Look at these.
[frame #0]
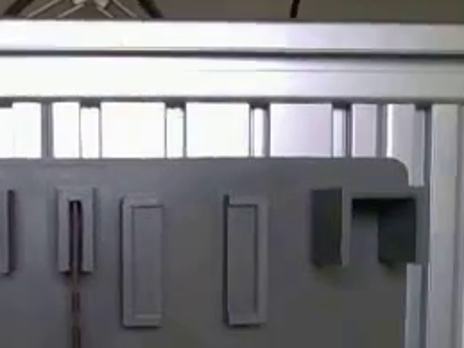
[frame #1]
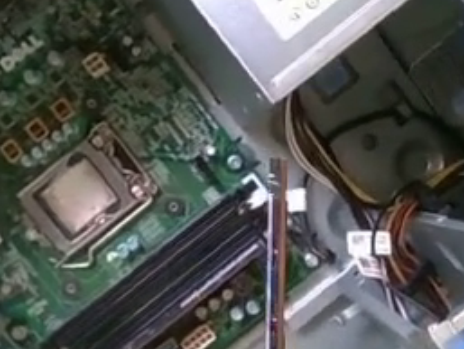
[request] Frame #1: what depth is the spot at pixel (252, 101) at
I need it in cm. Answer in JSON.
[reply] {"value_cm": 31}
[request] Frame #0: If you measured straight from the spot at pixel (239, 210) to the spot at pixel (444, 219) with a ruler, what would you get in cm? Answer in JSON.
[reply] {"value_cm": 11}
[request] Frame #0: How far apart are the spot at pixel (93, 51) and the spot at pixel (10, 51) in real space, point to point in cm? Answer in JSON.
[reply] {"value_cm": 4}
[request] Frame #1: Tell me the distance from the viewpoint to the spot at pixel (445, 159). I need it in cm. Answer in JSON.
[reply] {"value_cm": 43}
